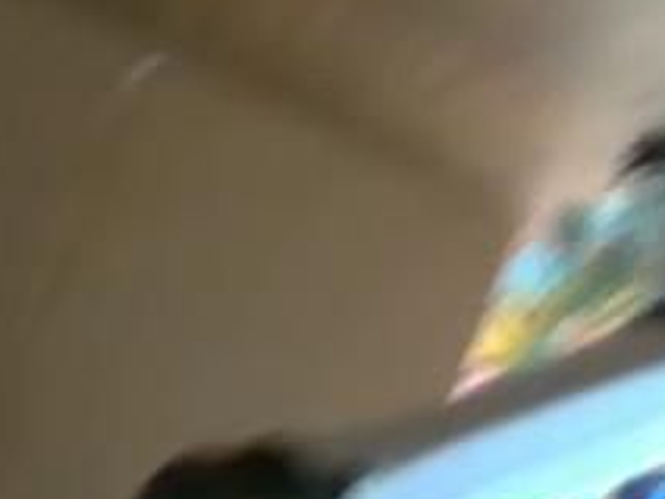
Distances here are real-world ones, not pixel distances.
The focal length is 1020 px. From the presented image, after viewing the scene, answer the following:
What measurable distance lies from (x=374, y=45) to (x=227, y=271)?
362 millimetres

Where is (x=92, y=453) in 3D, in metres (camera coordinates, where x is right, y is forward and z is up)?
(-0.211, 0.940, -0.184)

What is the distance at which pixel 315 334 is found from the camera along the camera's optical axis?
0.997 m

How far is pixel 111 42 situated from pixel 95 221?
16.0cm

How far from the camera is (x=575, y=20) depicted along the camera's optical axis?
50.6cm

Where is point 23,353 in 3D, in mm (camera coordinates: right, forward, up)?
(-264, 926, -91)

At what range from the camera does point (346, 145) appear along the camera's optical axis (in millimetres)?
989

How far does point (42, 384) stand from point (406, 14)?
0.513 meters

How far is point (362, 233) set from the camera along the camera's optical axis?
1011 millimetres

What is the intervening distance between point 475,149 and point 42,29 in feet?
1.309

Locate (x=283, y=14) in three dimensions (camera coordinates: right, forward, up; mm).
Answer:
(-29, 696, 156)

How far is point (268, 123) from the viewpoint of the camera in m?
0.988

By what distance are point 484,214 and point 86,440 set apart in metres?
0.436

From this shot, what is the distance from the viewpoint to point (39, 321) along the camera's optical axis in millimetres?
931

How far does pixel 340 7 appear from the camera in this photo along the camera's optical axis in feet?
2.079

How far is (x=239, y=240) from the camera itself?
3.211 ft

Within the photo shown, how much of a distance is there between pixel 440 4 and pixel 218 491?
306 mm

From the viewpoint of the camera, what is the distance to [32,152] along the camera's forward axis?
3.061 feet
